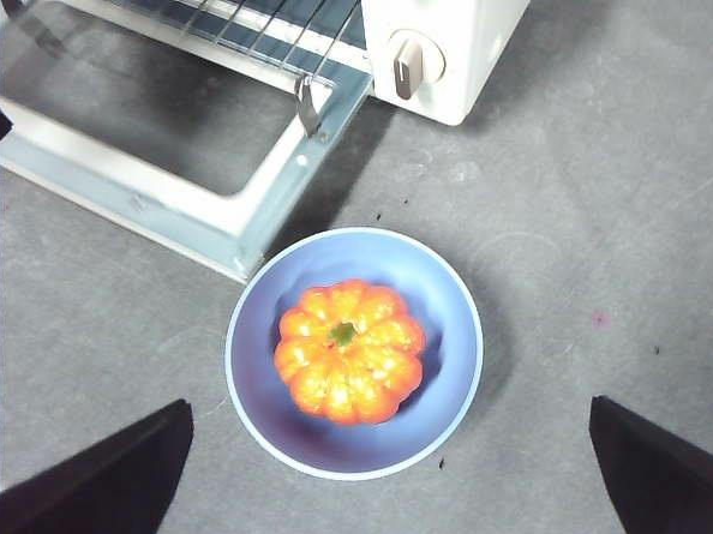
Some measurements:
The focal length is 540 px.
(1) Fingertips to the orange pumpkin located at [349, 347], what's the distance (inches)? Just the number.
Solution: 6.3
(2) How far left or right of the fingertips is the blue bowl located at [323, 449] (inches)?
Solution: 1.4 to the left
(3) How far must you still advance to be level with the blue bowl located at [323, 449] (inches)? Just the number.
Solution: 5.3
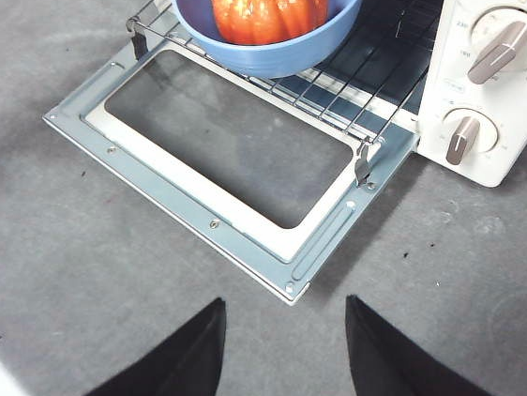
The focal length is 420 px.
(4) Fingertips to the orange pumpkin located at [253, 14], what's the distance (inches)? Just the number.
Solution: 8.8
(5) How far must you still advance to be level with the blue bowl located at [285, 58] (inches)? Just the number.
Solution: 7.4
